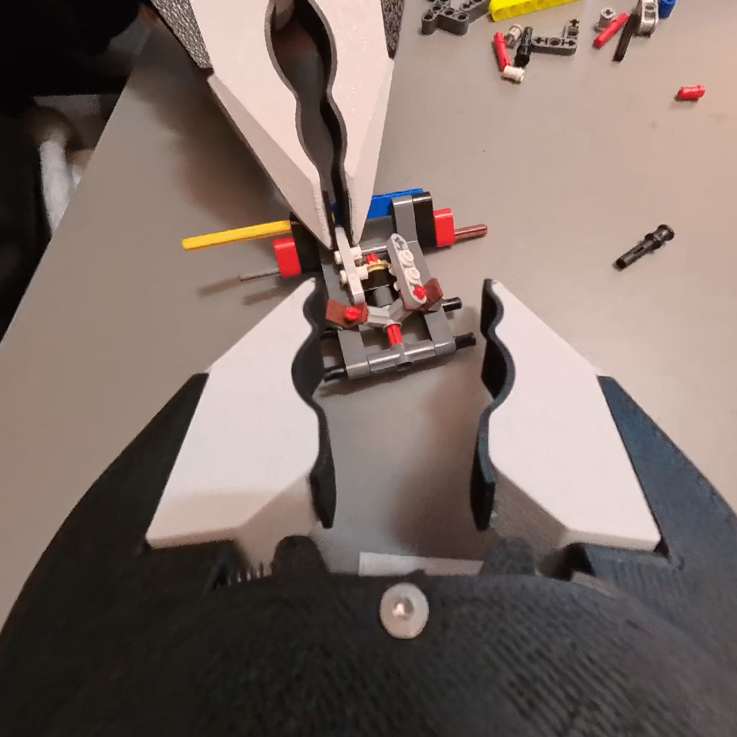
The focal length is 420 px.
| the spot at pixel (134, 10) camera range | 9 inches |
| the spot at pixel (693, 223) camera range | 6 inches |
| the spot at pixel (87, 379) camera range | 7 inches |
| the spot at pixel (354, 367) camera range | 6 inches |
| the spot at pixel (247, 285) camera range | 7 inches |
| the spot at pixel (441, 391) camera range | 6 inches |
